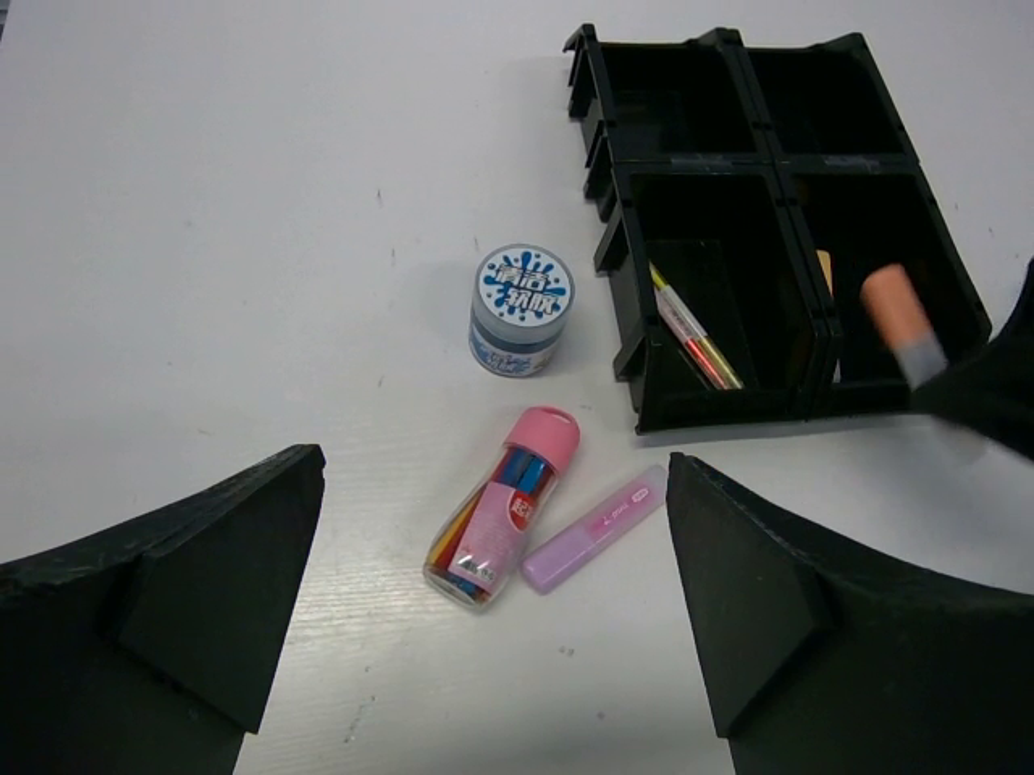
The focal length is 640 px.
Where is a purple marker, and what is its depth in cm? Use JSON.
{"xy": [584, 540], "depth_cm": 39.3}
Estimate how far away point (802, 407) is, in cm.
42.2
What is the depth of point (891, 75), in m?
0.627
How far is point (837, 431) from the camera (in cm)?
46.2
